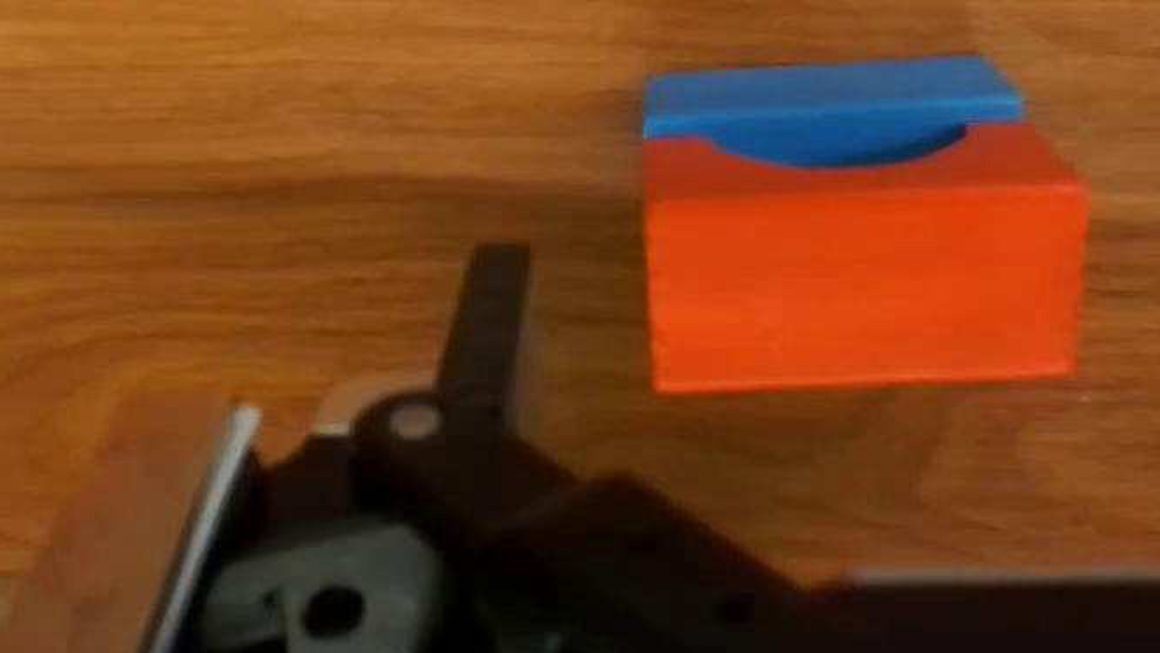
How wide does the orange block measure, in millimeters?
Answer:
31
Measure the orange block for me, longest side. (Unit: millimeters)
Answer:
60
